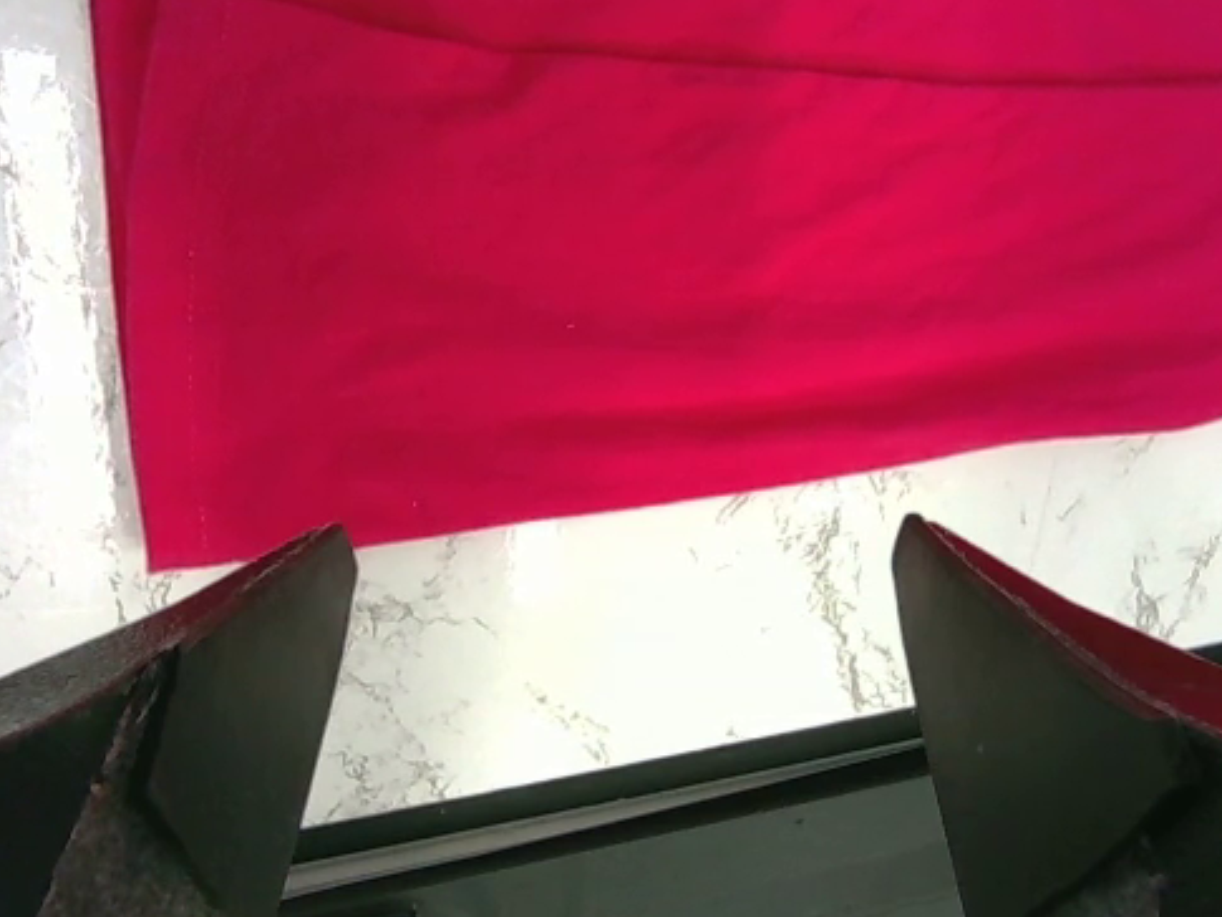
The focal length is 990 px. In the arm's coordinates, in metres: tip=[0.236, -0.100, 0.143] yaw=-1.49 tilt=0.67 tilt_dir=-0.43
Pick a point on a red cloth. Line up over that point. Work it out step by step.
Red cloth: pixel (779, 149)
Going straight down, the gripper lands at: (447, 353)
Gap right in the image ~ 0.098 m
Gap up in the image ~ 0.051 m
Image right, in the arm's axes = (cos(yaw), sin(yaw)) = (cos(-1.49), sin(-1.49)) = (0.081, -0.997)
Image up, in the arm's axes = (-sin(yaw), cos(yaw)) = (0.997, 0.081)
Move = gap right * image right + gap up * image up = 0.098 * (0.081, -0.997) + 0.051 * (0.997, 0.081) = (0.059, -0.094) m
New position = tip + move = (0.236, -0.100) + (0.059, -0.094) = (0.295, -0.194) m
Distance to move = sqrt(0.059**2 + (-0.094)**2) = 0.111 m
Already lined up (within 0.02 m)? 0.111 >= 0.02, so no
